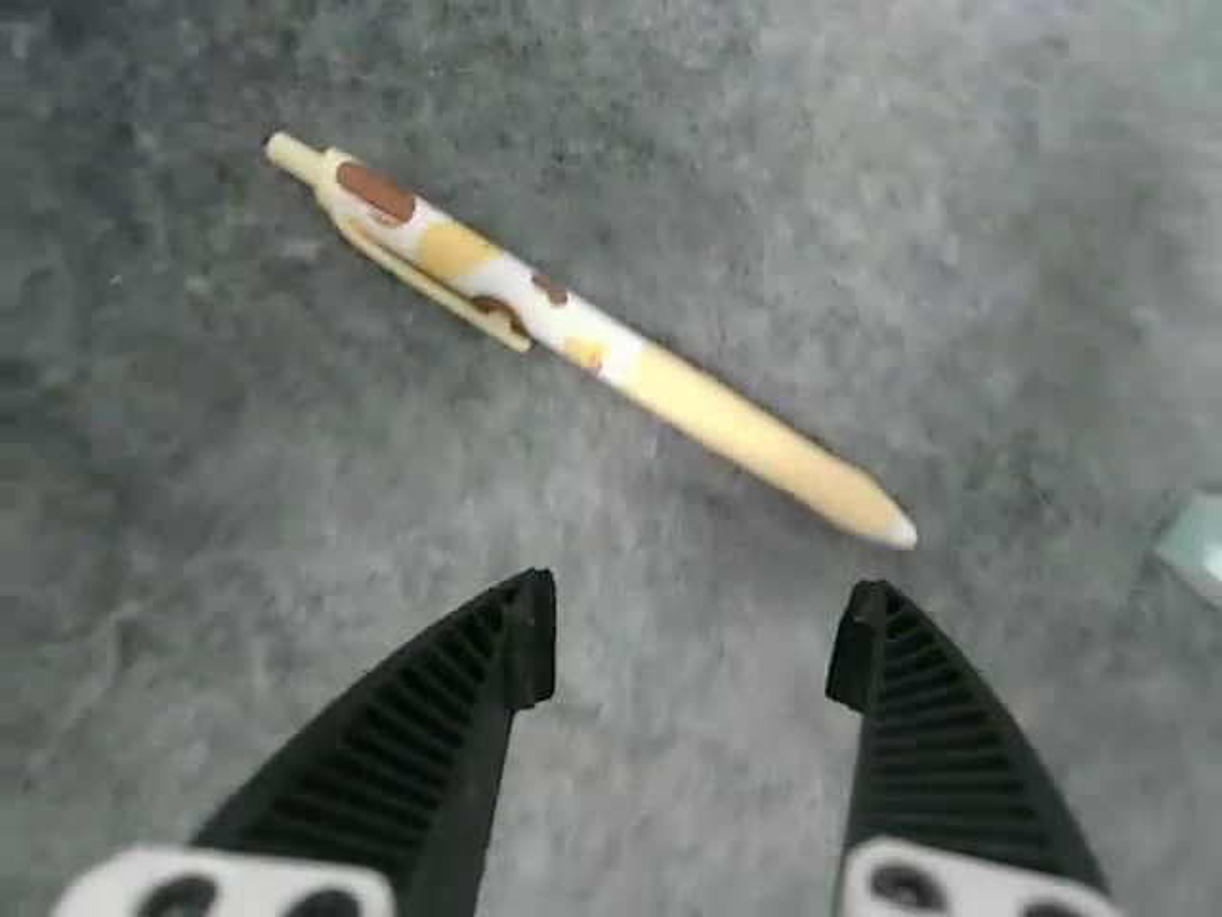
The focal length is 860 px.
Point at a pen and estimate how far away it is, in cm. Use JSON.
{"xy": [573, 335], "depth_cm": 17.2}
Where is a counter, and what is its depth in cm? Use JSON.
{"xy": [993, 172], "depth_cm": 18.5}
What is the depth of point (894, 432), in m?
0.185
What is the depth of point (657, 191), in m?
0.179
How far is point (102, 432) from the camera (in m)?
0.172
